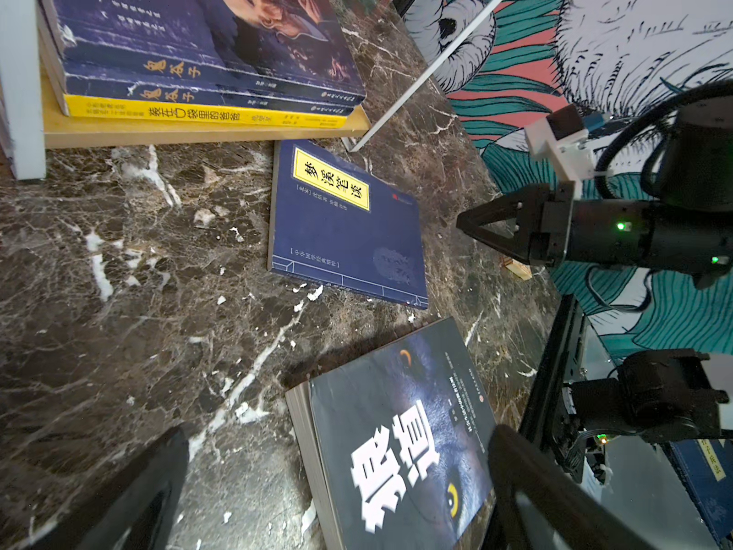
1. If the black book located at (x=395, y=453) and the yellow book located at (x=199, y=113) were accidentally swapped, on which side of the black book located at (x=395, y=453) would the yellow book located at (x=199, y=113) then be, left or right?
right
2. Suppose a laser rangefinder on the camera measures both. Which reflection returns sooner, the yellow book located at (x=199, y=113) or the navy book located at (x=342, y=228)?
the yellow book
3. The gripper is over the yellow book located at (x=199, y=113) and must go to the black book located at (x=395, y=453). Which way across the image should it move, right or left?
right
